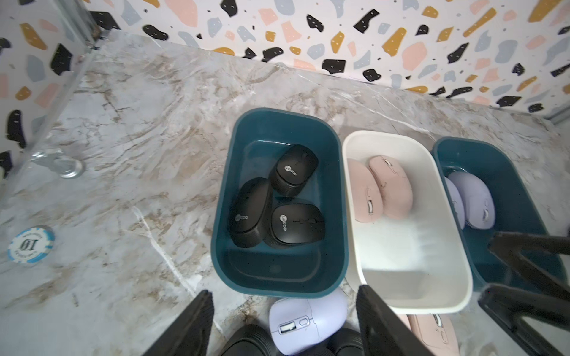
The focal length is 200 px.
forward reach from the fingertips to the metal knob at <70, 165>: 196 mm
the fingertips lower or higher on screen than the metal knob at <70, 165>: lower
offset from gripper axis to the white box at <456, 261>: right 242 mm, then down 124 mm
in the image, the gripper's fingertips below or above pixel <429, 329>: above
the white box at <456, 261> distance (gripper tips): 305 mm
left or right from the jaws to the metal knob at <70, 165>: left
